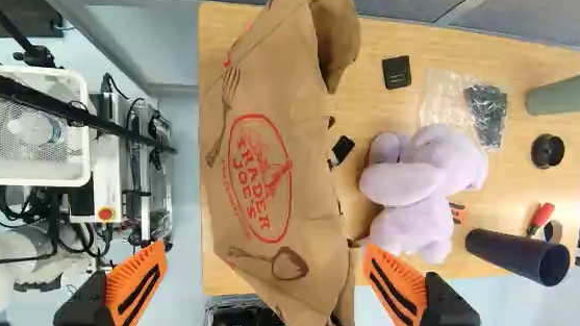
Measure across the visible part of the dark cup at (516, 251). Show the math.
Physical size ~ 7.8 cm
Edge pixels: (513, 272), (520, 236)
Apparent size = sqrt((520 - 513)**2 + (272 - 236)**2) = 37 px
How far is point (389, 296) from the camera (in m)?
0.145
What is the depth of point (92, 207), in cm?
66.9
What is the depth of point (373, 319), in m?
1.427
